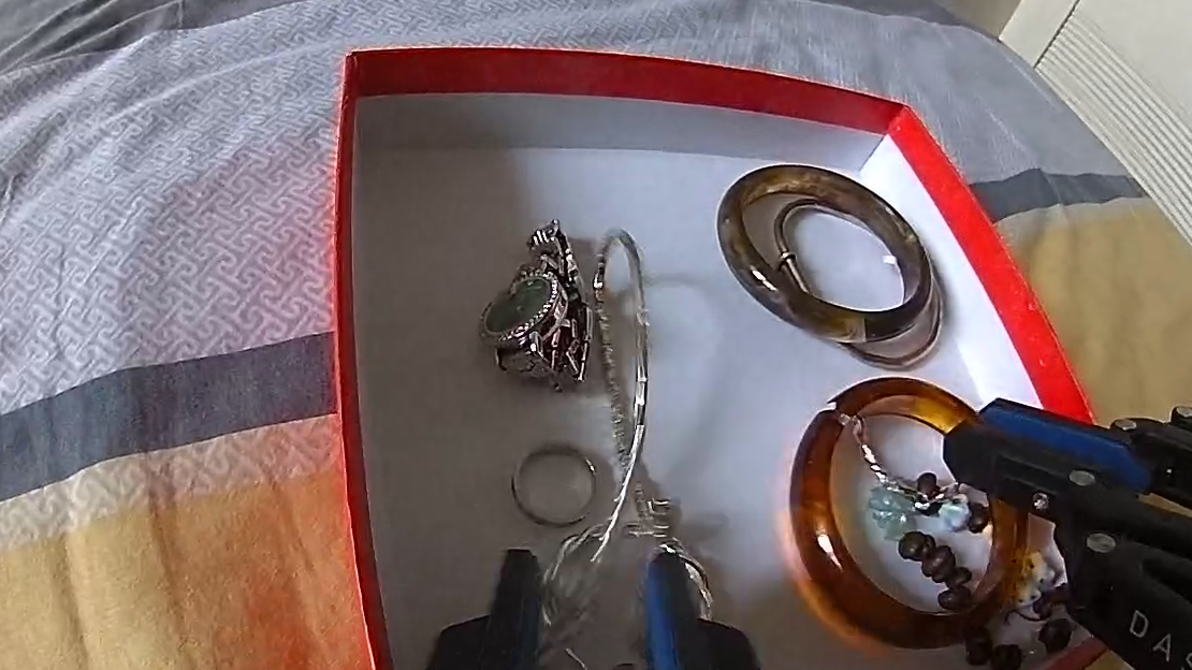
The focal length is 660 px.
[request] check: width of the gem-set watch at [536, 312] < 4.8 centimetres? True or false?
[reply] True.
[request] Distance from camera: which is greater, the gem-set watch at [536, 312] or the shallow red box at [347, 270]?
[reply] The gem-set watch.
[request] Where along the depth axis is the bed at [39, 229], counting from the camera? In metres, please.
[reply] Approximately 0.149 metres.
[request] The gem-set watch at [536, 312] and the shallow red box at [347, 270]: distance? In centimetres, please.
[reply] Approximately 4.9 centimetres.
